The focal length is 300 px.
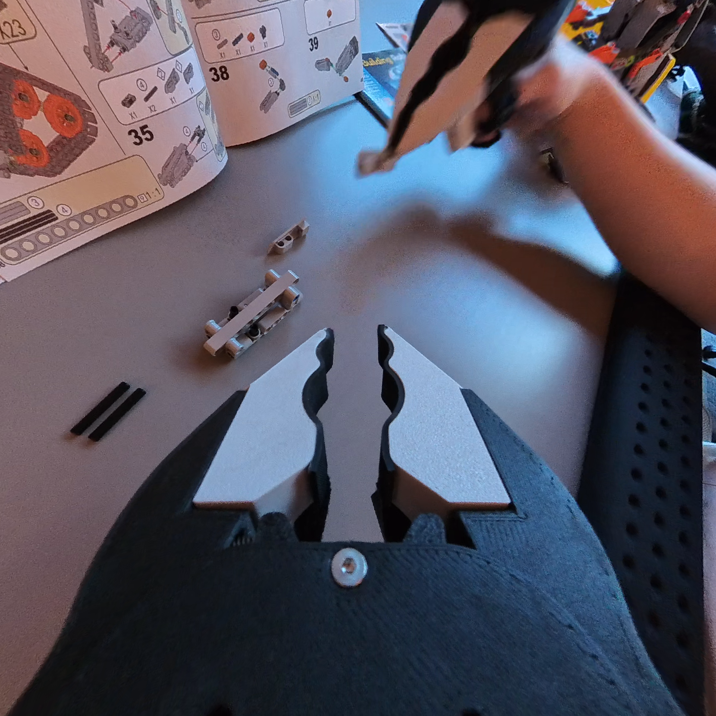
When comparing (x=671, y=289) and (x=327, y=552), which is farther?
(x=671, y=289)

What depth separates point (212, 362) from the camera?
182 millimetres

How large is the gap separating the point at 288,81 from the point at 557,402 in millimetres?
349

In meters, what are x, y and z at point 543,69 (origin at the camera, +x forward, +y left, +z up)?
(0.222, -0.137, 0.213)

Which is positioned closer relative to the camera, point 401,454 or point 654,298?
point 401,454

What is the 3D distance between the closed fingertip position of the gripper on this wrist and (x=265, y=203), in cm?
15.1

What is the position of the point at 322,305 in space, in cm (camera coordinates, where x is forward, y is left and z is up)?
(21.9, 2.6, 3.8)

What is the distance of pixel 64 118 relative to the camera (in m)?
0.150

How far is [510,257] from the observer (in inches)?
12.04

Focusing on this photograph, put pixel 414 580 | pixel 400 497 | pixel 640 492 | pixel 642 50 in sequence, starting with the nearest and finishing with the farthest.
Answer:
pixel 414 580, pixel 400 497, pixel 640 492, pixel 642 50

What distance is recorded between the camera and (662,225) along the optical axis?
0.910 feet

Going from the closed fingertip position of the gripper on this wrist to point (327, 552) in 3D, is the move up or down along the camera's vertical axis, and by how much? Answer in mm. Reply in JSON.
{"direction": "down", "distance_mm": 48}

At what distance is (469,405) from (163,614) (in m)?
0.079

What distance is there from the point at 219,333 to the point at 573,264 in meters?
0.372

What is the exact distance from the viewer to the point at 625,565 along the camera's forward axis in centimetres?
19.7

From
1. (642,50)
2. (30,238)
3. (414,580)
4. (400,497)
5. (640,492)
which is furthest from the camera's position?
(642,50)

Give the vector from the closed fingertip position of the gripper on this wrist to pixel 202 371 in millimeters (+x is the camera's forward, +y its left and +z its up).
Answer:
(26, 92, -22)

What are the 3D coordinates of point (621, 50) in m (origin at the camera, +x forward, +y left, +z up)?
(0.306, -0.268, 0.312)

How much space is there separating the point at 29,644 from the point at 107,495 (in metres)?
0.056

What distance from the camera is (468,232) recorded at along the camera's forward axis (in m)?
0.298

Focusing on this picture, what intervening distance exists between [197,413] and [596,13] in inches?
21.01

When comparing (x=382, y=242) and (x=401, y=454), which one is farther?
(x=382, y=242)

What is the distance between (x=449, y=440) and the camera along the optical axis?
78mm

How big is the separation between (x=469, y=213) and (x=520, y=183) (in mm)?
112

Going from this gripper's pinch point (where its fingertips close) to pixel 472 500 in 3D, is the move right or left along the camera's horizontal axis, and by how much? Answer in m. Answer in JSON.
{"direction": "right", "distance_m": 0.025}

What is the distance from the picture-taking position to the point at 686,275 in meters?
0.290

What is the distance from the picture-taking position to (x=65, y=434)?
149mm
